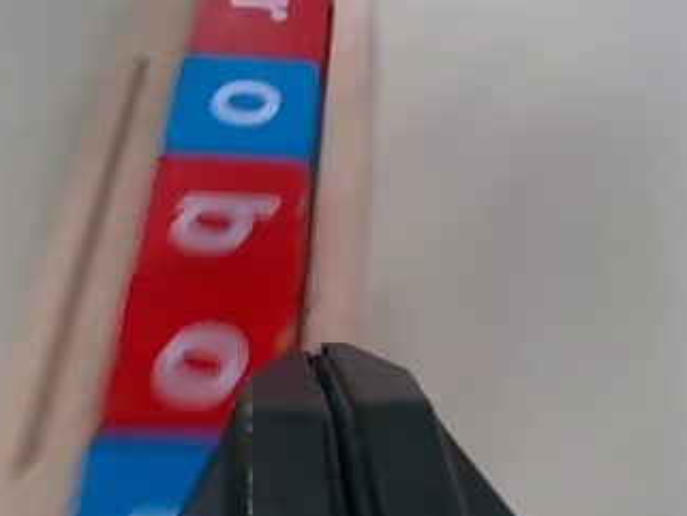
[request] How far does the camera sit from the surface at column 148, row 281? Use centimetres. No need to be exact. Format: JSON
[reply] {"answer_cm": 14}
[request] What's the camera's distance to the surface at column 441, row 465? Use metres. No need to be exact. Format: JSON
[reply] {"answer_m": 0.07}
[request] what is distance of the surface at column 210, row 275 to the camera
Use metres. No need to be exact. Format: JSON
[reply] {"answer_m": 0.14}
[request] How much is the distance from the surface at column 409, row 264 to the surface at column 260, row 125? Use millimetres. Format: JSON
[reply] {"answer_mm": 39}
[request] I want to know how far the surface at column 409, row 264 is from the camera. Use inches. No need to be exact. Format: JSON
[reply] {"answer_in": 7}
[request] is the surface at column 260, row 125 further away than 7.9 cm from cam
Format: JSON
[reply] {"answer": true}
